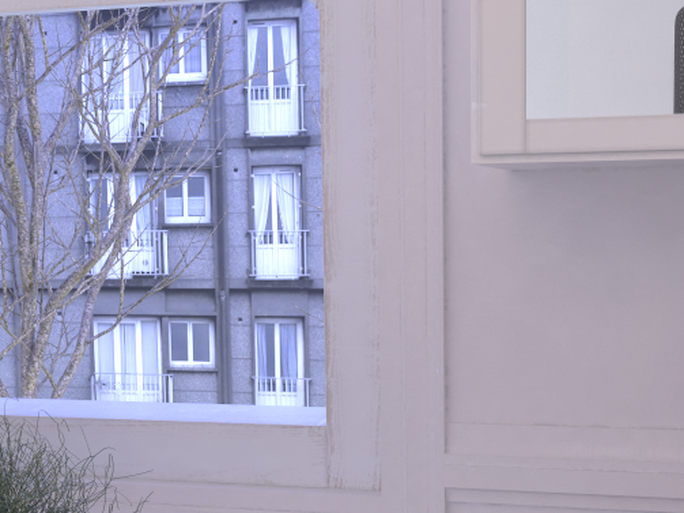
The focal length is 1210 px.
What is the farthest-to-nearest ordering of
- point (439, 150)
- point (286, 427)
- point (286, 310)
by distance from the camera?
point (286, 310) → point (286, 427) → point (439, 150)

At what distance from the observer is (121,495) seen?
2.13 meters

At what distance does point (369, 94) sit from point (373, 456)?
24.0 inches

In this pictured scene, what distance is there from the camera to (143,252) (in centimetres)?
570

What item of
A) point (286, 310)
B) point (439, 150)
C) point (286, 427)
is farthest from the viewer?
point (286, 310)

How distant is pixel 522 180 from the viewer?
6.32 ft

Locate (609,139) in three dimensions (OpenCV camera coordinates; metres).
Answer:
(0.33, -0.14, 1.51)

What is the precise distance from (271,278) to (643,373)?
3.74 m

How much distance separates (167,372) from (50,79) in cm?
150

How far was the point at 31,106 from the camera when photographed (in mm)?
3673

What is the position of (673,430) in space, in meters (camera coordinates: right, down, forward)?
(0.52, 0.27, 1.88)

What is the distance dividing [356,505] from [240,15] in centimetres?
384

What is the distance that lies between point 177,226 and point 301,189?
63 cm

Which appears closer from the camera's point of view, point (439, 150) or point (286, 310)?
point (439, 150)

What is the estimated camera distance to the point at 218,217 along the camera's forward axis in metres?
5.60

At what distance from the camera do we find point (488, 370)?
1.96 meters

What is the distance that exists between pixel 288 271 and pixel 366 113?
3533 mm

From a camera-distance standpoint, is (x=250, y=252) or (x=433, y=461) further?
(x=250, y=252)

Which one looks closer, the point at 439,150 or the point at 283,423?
the point at 439,150

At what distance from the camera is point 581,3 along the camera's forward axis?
1.51m

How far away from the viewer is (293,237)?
5515 mm

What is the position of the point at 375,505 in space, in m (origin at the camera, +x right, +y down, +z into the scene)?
(0.06, 0.42, 2.01)

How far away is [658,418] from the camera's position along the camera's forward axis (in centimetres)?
189
